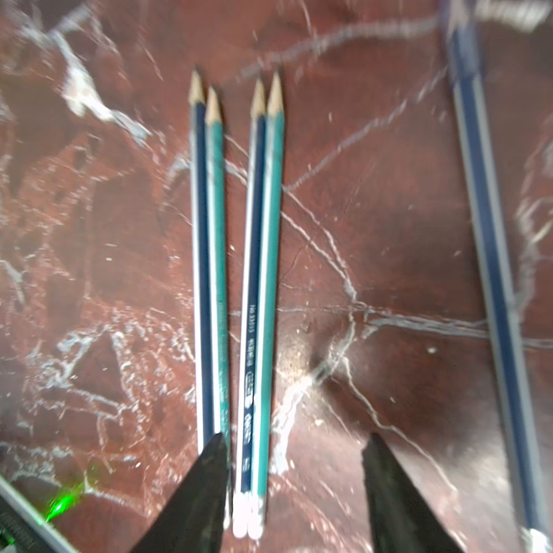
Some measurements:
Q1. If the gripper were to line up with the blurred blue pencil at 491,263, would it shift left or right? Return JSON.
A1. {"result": "right"}

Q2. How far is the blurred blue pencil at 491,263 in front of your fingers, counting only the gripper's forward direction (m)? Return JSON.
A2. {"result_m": 0.031}

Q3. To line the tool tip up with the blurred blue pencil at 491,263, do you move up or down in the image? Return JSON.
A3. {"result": "up"}

